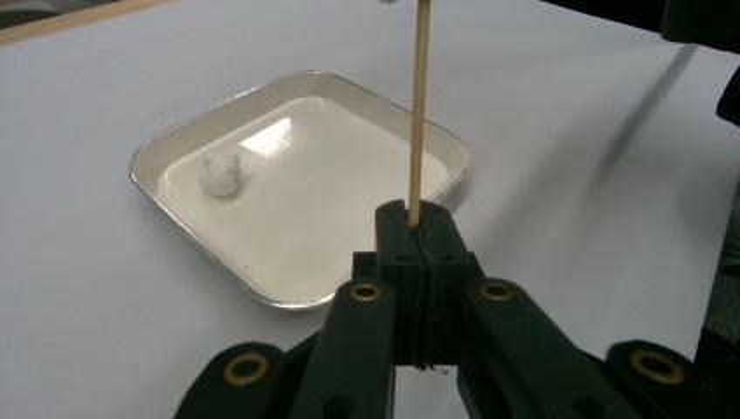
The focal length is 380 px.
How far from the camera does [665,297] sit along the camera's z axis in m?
0.185

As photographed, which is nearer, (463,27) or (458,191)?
(458,191)

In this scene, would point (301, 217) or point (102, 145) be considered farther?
point (102, 145)

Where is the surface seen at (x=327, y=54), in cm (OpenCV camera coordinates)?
(-3.8, -13.7, 33.4)

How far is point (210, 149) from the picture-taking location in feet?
0.778

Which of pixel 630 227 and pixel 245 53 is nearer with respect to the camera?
pixel 630 227

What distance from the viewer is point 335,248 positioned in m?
0.193

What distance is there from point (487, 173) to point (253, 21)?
281mm

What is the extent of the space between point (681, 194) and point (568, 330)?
13.8cm

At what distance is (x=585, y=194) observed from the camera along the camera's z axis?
231mm

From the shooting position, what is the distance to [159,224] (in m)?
0.200

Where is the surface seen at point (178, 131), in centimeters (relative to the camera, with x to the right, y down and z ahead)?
(-11.4, -4.7, 22.5)

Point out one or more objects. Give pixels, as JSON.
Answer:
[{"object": "skewer", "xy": [416, 131]}]

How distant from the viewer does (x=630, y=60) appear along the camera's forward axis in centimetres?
35.4

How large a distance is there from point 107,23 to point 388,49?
26.4cm

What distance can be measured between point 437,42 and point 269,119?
7.60 inches

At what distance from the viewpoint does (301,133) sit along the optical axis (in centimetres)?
25.3

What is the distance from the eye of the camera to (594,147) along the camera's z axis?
0.263 m
